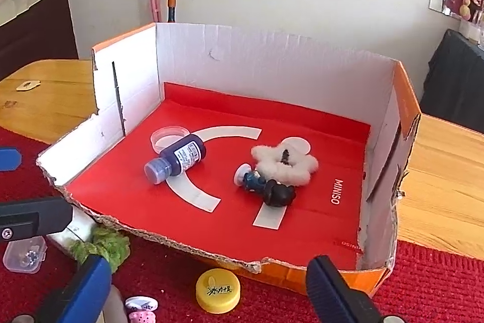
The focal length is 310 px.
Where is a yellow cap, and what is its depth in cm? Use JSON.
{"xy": [218, 290], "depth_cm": 19.0}
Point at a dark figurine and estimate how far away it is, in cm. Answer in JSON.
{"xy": [267, 189], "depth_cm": 24.4}
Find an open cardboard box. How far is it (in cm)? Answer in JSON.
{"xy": [259, 53], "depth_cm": 31.3}
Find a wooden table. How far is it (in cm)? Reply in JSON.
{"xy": [460, 189], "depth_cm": 26.9}
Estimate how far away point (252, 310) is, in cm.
19.0
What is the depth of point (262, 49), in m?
0.309
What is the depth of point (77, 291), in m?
0.082
